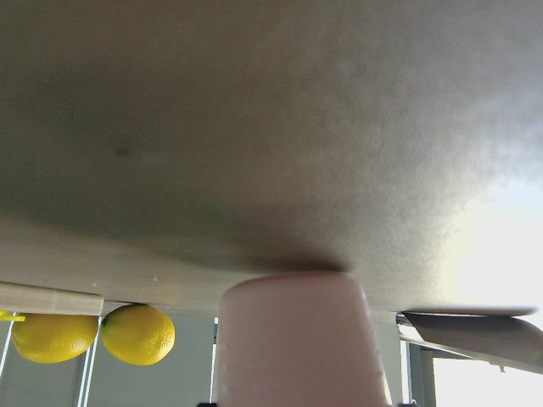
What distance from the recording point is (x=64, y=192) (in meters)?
0.076

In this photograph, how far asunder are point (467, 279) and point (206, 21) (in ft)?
0.537

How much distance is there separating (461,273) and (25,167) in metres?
0.145

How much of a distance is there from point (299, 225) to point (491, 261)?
0.071 meters

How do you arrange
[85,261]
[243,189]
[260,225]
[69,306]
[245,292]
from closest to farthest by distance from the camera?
[243,189] < [260,225] < [245,292] < [85,261] < [69,306]

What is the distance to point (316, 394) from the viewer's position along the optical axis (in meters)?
0.118

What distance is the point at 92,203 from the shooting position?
0.083m

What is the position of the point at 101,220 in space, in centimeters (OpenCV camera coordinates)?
(-4.2, 0.4, 9.6)

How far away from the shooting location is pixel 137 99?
4.4 cm

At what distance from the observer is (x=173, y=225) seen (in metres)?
0.098

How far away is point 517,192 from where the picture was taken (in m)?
0.066

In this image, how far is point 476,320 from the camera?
366mm

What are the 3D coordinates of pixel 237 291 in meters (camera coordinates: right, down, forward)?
(-0.013, 0.032, 0.142)

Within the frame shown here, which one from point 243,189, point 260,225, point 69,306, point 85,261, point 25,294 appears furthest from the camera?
point 69,306

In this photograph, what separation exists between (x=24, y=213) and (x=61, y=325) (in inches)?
13.51

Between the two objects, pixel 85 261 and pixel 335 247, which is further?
pixel 85 261

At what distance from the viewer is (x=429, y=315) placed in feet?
1.235

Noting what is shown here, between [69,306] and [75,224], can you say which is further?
[69,306]

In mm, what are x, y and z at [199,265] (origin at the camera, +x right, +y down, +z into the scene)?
(-29, 26, 158)

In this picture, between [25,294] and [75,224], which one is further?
[25,294]

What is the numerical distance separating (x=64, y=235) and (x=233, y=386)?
69mm

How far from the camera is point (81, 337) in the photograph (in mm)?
393

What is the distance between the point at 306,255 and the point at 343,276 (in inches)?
1.00
